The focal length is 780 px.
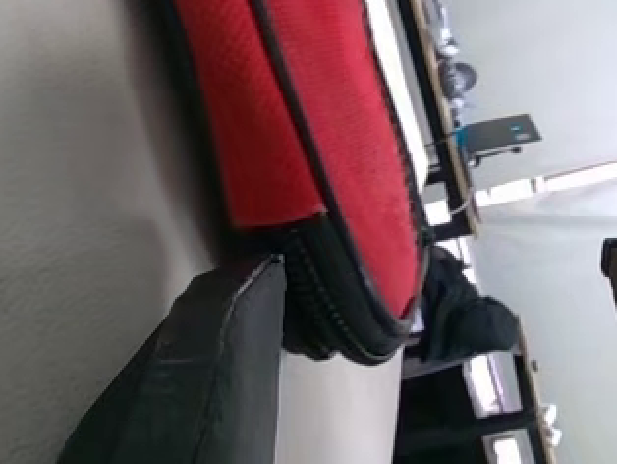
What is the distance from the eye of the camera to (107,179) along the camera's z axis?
94mm

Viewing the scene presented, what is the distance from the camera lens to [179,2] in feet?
0.330

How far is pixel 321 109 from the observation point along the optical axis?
4.29 inches

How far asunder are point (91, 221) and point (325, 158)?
0.034 metres

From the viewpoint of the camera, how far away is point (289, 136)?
0.336ft

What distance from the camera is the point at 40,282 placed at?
3.06 inches

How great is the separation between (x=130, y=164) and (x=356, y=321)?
0.124 feet

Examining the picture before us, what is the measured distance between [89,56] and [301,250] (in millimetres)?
37

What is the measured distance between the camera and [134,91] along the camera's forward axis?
10.6 centimetres

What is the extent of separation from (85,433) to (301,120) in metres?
0.047

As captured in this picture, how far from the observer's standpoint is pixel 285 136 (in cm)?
10.2

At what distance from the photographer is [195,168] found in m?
0.119

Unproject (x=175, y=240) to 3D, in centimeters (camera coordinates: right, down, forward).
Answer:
(-1.7, 0.1, 10.6)

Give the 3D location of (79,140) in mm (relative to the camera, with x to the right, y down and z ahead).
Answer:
(-26, -10, 91)

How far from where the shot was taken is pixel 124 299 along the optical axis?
3.52 inches

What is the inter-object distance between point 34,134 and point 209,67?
1.02 inches

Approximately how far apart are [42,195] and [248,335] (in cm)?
2.8

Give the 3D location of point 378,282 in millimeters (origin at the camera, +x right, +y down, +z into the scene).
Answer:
(11, 8, 116)
